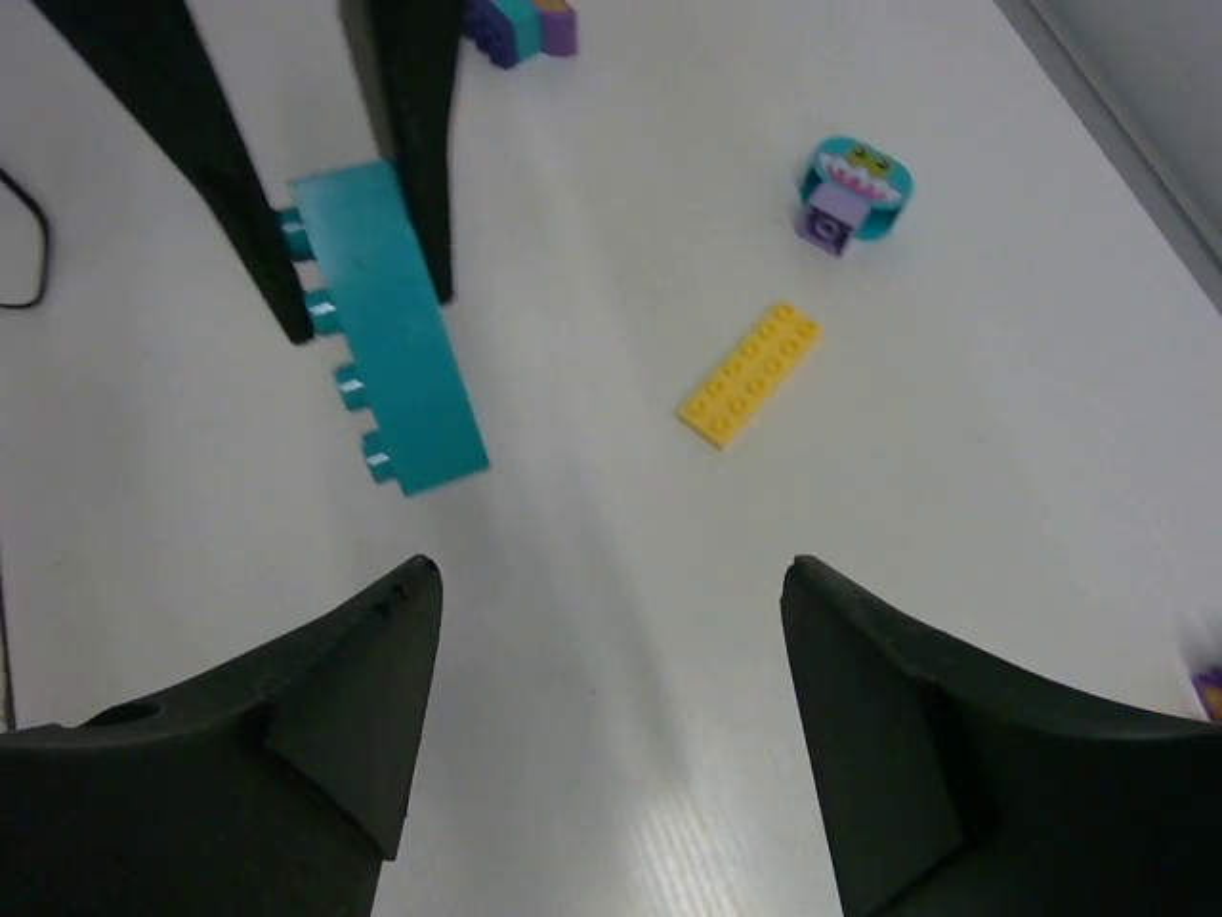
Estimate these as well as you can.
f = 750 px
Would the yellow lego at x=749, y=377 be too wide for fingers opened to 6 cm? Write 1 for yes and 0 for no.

0

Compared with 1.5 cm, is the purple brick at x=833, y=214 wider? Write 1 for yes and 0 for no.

1

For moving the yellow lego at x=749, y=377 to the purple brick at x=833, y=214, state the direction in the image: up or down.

up

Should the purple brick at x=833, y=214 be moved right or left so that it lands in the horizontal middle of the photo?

left

